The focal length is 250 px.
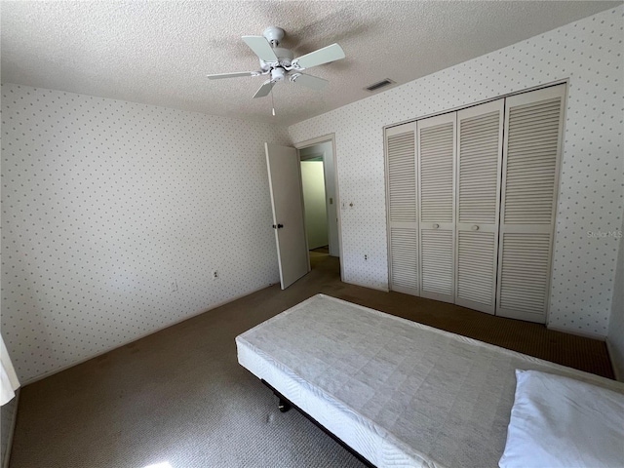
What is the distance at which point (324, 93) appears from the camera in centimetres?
262

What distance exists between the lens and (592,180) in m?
1.85

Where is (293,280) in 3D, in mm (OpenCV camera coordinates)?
(-274, 703, 3781)

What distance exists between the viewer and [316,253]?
5699mm

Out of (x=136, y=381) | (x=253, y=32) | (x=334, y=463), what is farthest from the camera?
(x=136, y=381)

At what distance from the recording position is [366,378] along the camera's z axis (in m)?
1.25

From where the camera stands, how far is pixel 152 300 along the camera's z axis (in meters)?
2.66

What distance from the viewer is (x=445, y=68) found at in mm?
2348

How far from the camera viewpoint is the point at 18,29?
136 cm

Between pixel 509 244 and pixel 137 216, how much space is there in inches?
141

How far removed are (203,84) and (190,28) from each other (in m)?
0.76

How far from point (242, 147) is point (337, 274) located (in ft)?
7.72

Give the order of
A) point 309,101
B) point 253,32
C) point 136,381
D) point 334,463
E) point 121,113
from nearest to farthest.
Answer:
1. point 334,463
2. point 253,32
3. point 136,381
4. point 121,113
5. point 309,101

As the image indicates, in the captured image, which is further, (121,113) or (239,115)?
(239,115)

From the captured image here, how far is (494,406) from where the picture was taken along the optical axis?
1.02 metres

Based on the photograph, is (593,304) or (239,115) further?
(239,115)

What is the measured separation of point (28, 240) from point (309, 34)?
2.63m

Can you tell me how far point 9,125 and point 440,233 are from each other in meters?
3.84

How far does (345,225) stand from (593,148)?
2.38m

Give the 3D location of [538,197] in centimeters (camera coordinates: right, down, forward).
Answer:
(191, -31, 210)

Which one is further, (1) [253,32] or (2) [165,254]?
(2) [165,254]

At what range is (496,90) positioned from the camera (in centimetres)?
214

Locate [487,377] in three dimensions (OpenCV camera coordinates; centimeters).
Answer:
(83, 68, 117)
